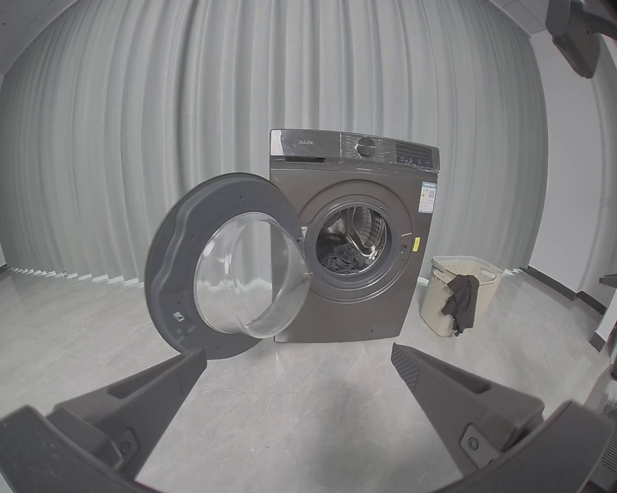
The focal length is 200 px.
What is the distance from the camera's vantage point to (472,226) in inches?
53.50

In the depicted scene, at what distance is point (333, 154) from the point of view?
57.5cm

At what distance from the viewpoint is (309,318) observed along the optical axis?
2.543 ft

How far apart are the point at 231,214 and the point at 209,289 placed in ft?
0.506

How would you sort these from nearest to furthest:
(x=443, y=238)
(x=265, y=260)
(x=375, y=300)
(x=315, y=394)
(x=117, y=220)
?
(x=265, y=260)
(x=315, y=394)
(x=375, y=300)
(x=117, y=220)
(x=443, y=238)

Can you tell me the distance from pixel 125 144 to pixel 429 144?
1948 millimetres

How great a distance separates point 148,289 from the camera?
27.2 centimetres

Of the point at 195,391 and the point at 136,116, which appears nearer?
the point at 195,391

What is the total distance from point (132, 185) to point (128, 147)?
0.807 feet

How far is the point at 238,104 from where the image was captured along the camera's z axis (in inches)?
36.20

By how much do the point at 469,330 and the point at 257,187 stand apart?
127.5 centimetres

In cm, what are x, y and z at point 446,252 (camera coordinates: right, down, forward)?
(111.1, 4.3, 140.7)

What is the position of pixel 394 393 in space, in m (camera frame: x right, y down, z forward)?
(0.329, 0.543, 0.591)

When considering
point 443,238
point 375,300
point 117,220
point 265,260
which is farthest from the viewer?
point 443,238

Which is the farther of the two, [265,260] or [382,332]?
[382,332]

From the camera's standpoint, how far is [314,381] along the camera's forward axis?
65.0 cm

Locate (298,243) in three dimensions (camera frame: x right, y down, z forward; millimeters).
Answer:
(-31, -11, 612)

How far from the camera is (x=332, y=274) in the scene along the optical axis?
0.776m

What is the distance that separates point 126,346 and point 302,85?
5.351ft

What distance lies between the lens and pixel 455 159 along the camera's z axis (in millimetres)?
1149

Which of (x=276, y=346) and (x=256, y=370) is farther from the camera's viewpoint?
(x=276, y=346)

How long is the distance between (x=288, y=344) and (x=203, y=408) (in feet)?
1.455

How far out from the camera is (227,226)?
0.372 metres
